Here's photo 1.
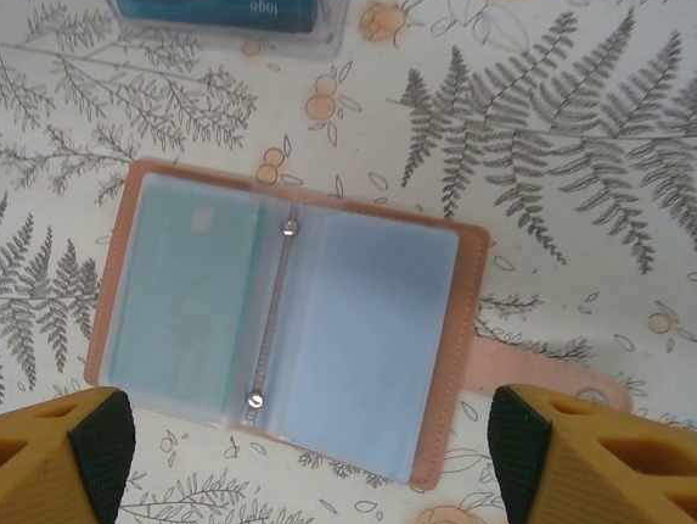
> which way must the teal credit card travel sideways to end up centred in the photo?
right
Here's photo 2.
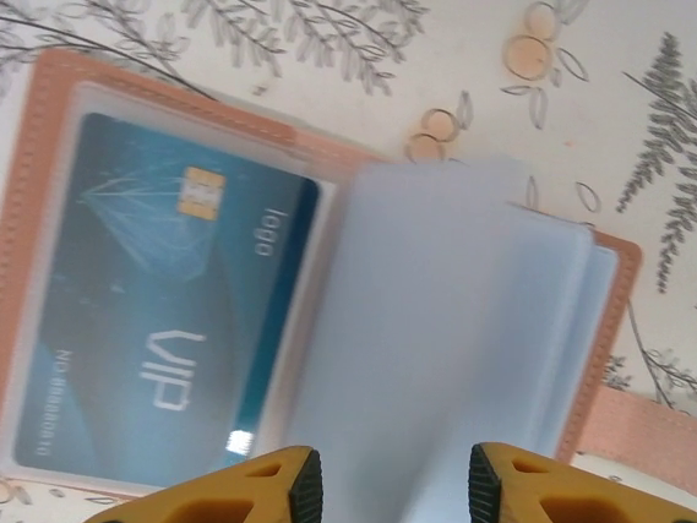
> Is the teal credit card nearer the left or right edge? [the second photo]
left
